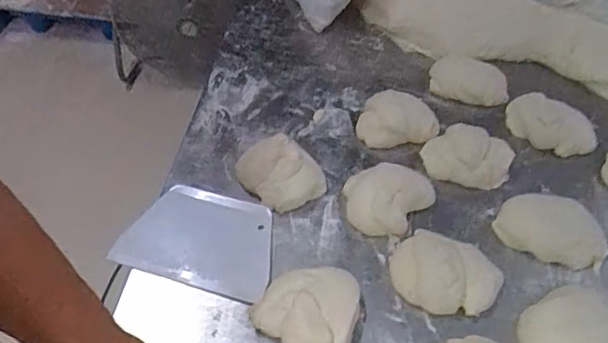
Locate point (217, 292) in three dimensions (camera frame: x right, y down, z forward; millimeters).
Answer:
(-99, 139, 570)

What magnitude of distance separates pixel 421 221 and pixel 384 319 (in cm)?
13.9

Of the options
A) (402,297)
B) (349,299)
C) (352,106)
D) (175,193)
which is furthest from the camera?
(352,106)

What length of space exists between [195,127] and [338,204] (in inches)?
10.00

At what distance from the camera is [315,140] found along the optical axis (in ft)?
2.392

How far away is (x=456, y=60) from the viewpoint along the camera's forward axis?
31.65 inches

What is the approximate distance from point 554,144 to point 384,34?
343 mm

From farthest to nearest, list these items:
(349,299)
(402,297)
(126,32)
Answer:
(126,32), (402,297), (349,299)

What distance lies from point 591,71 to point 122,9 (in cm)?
171.9

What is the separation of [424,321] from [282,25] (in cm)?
61.8

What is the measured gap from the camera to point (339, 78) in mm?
812

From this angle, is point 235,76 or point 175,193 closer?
point 175,193

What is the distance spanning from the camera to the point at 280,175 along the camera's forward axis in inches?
25.25

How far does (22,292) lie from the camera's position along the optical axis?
1.288 ft

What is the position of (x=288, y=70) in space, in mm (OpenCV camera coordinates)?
(-27, -173, 850)

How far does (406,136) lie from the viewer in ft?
2.345

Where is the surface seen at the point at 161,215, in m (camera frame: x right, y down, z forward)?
(-0.184, 0.058, 0.643)

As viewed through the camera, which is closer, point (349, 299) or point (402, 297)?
point (349, 299)

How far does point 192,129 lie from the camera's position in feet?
2.442

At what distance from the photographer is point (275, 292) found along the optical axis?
0.551 meters

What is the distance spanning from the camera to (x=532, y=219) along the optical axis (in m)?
0.622

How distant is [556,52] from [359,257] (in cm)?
59.7

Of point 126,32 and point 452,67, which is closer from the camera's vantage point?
point 452,67
